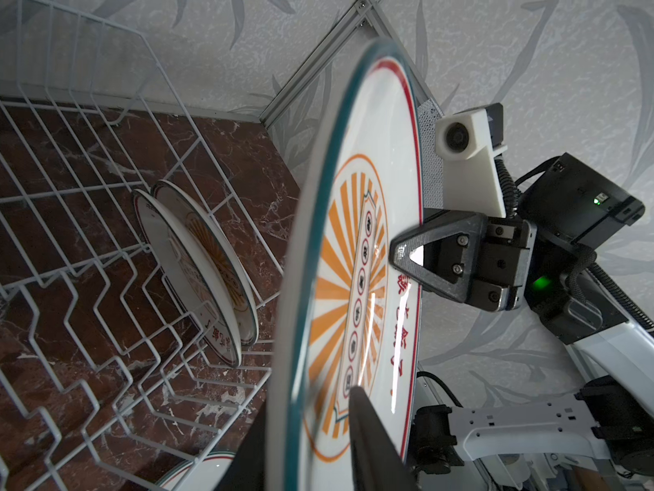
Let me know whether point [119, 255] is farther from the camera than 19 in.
nope

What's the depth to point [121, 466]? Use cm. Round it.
26

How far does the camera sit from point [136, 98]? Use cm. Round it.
47

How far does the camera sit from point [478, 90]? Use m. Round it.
0.62

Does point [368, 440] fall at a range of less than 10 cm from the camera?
yep

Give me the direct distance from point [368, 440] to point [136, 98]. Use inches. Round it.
24

